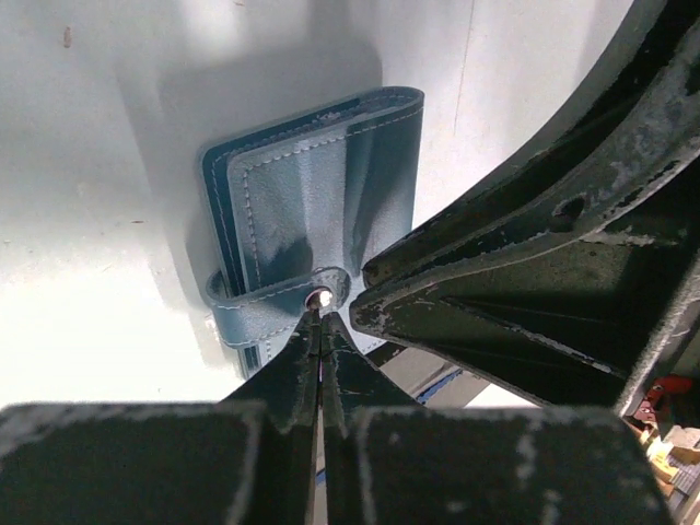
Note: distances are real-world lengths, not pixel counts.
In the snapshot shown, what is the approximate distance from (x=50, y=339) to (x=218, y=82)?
0.270ft

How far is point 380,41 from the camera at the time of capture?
0.150 m

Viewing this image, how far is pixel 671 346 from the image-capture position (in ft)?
0.350

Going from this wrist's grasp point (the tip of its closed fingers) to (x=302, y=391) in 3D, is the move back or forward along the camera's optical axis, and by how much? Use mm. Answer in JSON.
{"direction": "back", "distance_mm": 65}

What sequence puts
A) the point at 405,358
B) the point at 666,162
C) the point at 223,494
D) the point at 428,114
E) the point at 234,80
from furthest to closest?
the point at 405,358 → the point at 428,114 → the point at 234,80 → the point at 666,162 → the point at 223,494

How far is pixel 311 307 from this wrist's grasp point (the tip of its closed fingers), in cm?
0.6

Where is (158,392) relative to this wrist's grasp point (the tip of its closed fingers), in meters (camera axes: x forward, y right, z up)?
(0.008, -0.057, -0.025)

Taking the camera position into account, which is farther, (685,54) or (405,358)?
(405,358)

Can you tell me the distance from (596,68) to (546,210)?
0.042 m

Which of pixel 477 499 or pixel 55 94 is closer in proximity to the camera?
pixel 477 499

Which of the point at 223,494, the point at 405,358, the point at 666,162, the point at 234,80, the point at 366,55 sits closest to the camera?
the point at 223,494

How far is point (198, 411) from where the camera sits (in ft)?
0.110

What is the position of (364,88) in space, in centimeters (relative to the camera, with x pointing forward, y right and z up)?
(15.5, 0.5, 5.7)

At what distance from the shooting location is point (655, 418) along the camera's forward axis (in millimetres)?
122

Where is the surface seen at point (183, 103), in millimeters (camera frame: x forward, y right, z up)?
(117, -42, 40)

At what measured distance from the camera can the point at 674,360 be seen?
0.110 meters

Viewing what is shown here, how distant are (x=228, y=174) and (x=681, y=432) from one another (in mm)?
129

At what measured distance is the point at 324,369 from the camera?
9.8cm

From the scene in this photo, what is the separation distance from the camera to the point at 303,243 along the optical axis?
147 millimetres

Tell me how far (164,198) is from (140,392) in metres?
0.069

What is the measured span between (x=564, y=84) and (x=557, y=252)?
163mm

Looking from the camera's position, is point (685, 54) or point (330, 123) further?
point (330, 123)

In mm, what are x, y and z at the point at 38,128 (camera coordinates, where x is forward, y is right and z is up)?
(98, -68, 29)

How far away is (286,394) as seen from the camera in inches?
3.22

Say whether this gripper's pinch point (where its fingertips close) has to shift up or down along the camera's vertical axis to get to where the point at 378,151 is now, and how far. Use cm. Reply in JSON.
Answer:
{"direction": "up", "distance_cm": 5.4}

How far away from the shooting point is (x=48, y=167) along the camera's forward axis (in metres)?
0.103

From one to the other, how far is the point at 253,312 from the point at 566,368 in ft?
0.301
